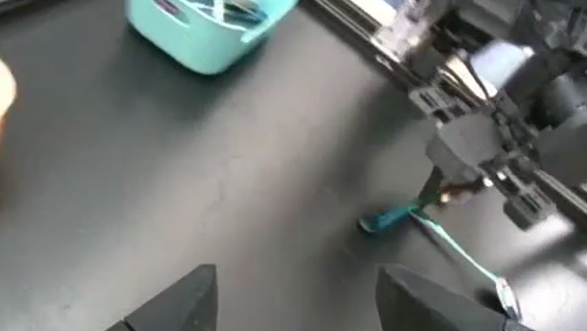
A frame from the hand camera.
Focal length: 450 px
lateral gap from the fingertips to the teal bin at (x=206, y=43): left: 2.5 inches
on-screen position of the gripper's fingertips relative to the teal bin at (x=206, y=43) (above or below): below
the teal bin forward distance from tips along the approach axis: 14.7 inches
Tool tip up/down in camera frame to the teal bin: up
